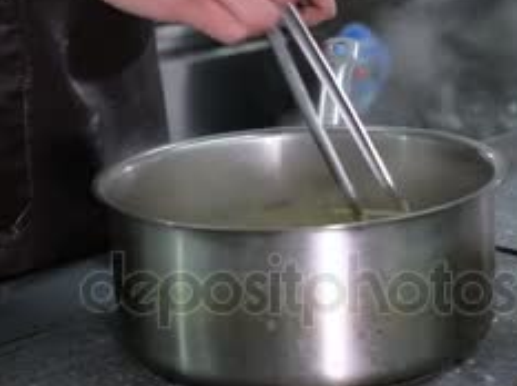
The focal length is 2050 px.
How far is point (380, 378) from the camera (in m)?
1.218
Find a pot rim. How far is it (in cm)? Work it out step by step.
Pixel: (271, 131)
Endpoints: (94, 189), (502, 171)
Size in pixels = √((502 - 94)² + (189 - 171)²) = 408 px
Actual size ≈ 25.9 cm
Distance from the camera = focal length × actual size / size in pixels = 2050 × 25.9 / 408 = 130.1 cm
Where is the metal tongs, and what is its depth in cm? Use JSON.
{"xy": [320, 69], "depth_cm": 129.7}
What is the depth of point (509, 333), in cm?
132.2
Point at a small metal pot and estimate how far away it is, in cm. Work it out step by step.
Pixel: (300, 267)
Endpoints: (114, 262), (491, 262)
Size in pixels = 491 - 114 = 377 px
Actual size ≈ 22.3 cm
Distance from the camera = focal length × actual size / size in pixels = 2050 × 22.3 / 377 = 121.3 cm
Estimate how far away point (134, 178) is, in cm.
134.4
